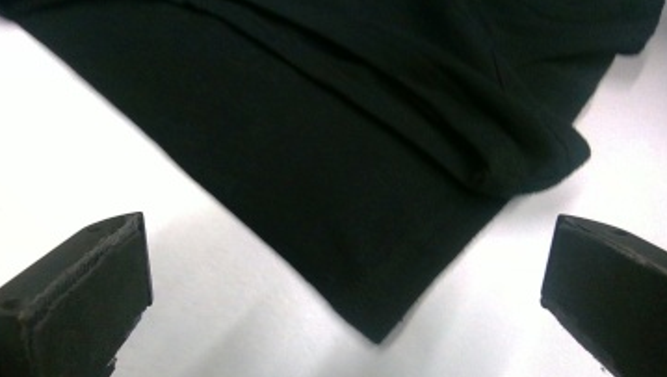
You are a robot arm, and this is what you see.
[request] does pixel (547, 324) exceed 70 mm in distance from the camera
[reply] yes
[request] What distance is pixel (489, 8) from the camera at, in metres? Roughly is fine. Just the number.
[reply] 0.27
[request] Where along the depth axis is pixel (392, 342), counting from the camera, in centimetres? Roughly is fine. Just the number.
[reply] 13
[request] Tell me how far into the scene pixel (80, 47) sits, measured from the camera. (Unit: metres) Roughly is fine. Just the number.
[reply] 0.18
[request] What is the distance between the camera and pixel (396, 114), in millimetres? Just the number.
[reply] 193
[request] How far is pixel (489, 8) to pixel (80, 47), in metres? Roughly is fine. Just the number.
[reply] 0.24
